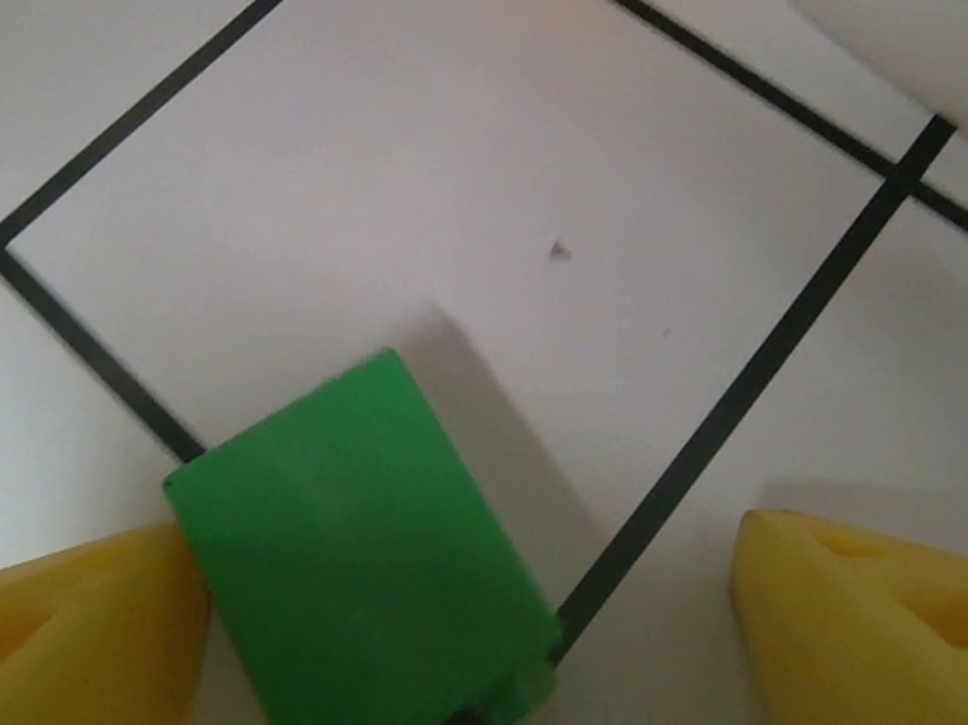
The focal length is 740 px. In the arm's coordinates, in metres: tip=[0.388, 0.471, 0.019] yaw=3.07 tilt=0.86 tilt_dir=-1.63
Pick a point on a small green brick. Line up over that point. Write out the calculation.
Small green brick: at (360, 547)
Going straight down, the gripper lands at: (468, 556)
Gap right in the picture ≈ -0.012 m
Gap up in the picture ≈ 0.001 m
Picture right, in the arm's axes = (cos(yaw), sin(yaw)) = (cos(3.07), sin(3.07)) = (-0.997, 0.072)
Picture up, in the arm's axes = (-sin(yaw), cos(yaw)) = (-0.072, -0.997)
Move = gap right · picture right + gap up · picture up = -0.012 · (-0.997, 0.072) + 0.001 · (-0.072, -0.997) = (0.012, -0.002) m
New position = tip + move = (0.388, 0.471) + (0.012, -0.002) = (0.400, 0.469) m
Length of the move = √(0.012² + (-0.002)²) = 0.012 m
Lined up before moving (within 0.02 m)? 0.012 < 0.02, so yes
